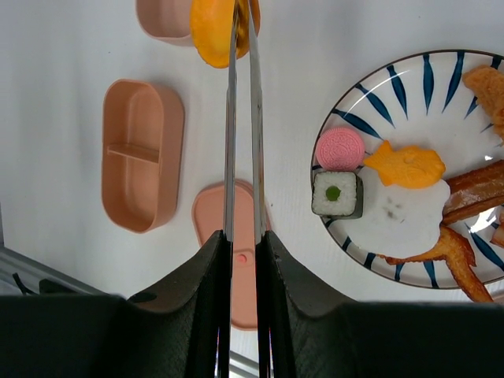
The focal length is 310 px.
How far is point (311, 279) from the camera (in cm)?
8.8
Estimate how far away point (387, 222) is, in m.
0.270
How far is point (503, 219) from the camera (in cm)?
24.3
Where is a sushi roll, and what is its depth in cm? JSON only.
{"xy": [339, 190], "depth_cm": 27.7}
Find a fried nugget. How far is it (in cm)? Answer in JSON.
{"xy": [452, 248], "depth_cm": 25.1}
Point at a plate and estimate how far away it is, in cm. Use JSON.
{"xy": [415, 101], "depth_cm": 26.4}
